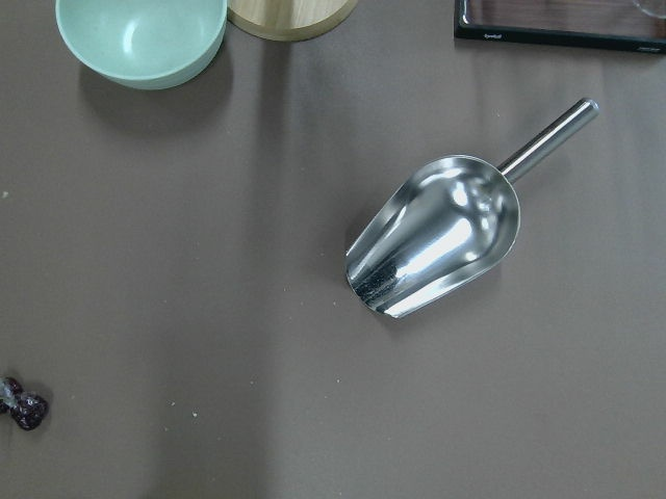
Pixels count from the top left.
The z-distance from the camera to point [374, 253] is 39 cm.
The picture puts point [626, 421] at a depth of 40 cm.
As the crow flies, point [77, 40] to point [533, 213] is 41 cm.
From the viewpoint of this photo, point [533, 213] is 42 cm away.
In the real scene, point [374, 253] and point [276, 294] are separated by 9 cm, point to point.
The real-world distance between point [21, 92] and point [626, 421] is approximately 59 cm.
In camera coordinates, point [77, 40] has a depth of 39 cm.
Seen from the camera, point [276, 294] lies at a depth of 40 cm.
